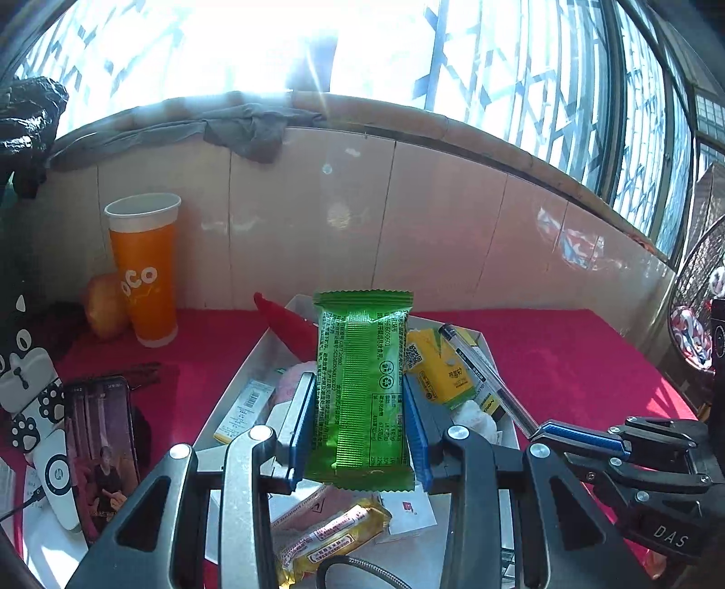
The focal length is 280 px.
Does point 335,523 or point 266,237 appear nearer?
point 335,523

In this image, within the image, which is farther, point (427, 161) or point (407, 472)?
point (427, 161)

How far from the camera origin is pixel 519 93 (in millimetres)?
480

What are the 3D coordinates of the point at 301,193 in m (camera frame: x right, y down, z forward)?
(-0.069, -0.136, 0.310)

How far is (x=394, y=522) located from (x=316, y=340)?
0.593 ft

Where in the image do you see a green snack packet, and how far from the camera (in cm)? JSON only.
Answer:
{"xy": [363, 390], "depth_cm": 11.0}

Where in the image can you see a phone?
(102,449)

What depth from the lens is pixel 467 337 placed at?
29.7cm

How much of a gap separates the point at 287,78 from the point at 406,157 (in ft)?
0.820

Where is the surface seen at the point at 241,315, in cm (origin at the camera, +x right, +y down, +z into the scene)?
(-16.1, 1.1, 35.9)

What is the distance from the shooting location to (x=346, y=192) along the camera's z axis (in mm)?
324

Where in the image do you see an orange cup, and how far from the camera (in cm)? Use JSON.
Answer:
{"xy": [145, 267], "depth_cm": 21.4}

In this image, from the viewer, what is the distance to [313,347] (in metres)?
0.267

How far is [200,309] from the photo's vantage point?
34.9 cm

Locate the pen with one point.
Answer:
(480, 372)

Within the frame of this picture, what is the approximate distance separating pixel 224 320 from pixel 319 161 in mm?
237

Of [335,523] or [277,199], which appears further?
[277,199]

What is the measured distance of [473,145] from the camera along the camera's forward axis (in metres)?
0.359

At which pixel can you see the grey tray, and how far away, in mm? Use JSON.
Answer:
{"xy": [236, 385], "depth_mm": 215}

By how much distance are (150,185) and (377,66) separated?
39.7 centimetres

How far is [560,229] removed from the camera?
1.462ft

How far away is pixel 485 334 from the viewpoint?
0.414m
